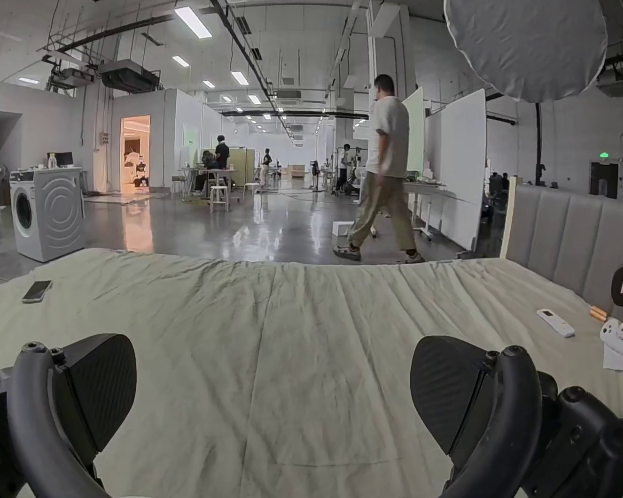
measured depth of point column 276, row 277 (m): 0.89
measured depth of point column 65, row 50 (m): 2.87
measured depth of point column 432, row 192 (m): 3.30
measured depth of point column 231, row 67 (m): 6.14
